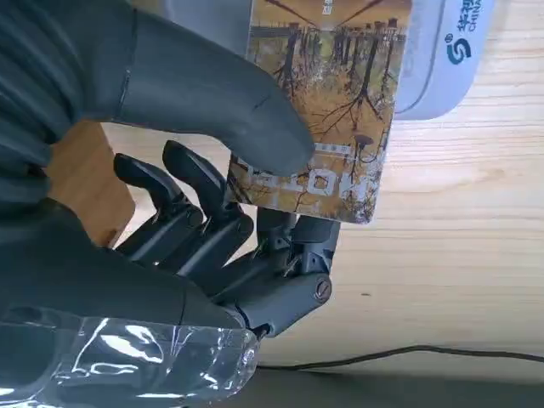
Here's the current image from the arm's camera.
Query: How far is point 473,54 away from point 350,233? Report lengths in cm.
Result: approximately 12.5 centimetres
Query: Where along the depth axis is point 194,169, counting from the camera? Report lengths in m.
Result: approximately 0.149 metres
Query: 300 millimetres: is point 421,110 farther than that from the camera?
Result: no
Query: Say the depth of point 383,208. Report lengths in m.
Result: approximately 0.217 metres
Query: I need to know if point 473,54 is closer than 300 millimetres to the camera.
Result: yes
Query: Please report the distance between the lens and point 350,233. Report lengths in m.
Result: approximately 0.235 metres
